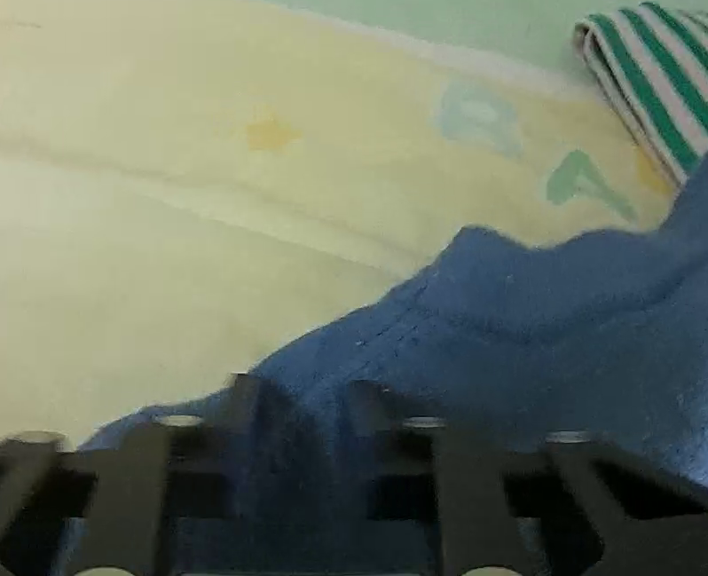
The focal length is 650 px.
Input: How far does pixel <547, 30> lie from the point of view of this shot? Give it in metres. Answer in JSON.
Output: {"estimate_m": 0.300}
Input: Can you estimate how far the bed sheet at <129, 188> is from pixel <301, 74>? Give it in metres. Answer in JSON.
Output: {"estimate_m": 0.090}
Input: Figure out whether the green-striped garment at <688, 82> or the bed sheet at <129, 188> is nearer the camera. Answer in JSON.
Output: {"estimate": "bed sheet"}
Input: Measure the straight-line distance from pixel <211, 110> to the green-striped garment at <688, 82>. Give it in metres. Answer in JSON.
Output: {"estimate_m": 0.207}
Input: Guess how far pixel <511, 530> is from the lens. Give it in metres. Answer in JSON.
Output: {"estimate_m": 0.068}
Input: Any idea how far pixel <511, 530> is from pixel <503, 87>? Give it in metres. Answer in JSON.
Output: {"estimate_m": 0.237}
